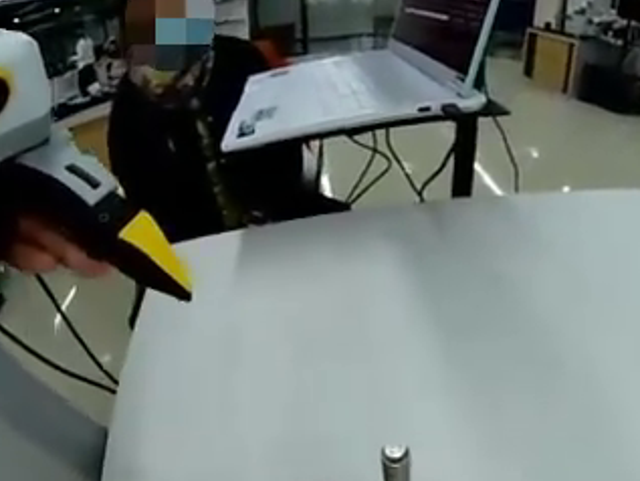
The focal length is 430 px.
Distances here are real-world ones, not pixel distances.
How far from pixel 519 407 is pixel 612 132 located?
3866mm

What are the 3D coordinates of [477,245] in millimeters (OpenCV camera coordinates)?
(168, 3, 438)

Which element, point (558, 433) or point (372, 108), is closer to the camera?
point (558, 433)

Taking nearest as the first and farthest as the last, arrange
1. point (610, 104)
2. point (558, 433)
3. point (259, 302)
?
point (558, 433) < point (259, 302) < point (610, 104)

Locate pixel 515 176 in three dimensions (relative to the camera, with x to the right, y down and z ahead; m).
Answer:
(1.110, -0.401, 2.286)

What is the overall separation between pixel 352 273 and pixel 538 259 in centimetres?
19.5

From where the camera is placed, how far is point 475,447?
0.240 metres

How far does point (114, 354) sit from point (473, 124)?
150.8 cm

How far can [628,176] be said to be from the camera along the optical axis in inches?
89.75

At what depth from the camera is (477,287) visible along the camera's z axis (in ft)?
1.239

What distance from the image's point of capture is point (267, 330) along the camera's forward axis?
367 mm

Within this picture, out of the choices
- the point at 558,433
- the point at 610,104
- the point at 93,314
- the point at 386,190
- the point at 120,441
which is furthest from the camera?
the point at 610,104

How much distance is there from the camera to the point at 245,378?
1.060 ft

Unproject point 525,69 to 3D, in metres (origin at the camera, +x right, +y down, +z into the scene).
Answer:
(2.391, -2.241, 4.607)

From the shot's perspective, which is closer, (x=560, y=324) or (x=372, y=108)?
(x=560, y=324)

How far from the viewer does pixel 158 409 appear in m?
0.307

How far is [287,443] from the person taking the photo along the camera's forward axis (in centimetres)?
26.7

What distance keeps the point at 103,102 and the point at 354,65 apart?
5.744 feet

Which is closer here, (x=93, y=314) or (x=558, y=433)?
(x=558, y=433)

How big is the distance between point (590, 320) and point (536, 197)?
0.248 metres

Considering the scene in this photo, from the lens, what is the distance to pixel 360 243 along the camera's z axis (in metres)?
0.466

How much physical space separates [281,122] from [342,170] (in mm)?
2092

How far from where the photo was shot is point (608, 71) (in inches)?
145.52
